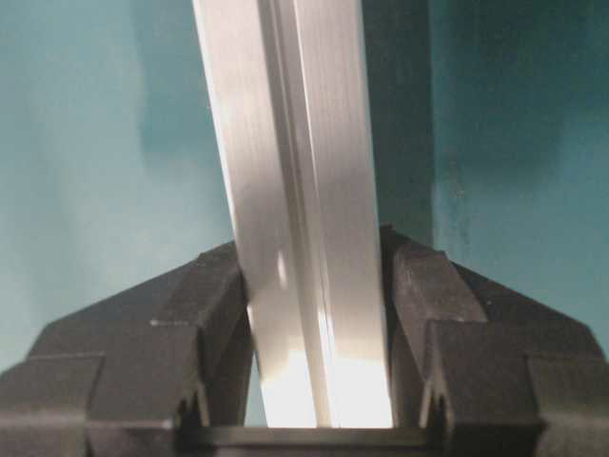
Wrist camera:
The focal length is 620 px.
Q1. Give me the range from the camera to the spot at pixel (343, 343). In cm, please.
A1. 13.3 cm

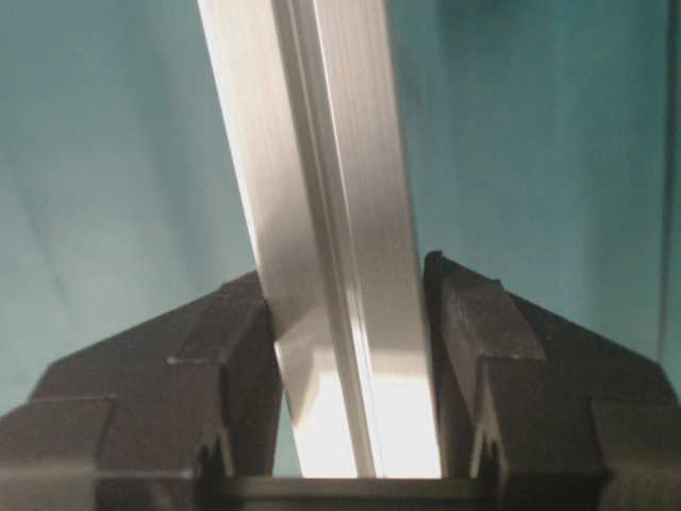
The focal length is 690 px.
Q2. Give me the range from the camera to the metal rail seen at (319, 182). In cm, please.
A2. 12.2 cm

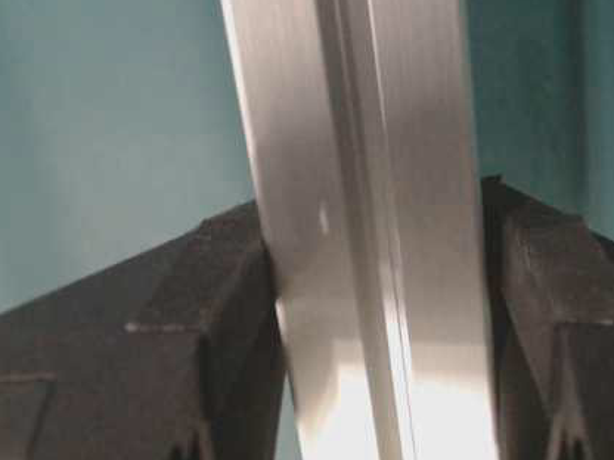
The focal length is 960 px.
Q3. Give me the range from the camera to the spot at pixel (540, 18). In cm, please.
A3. 20.0 cm

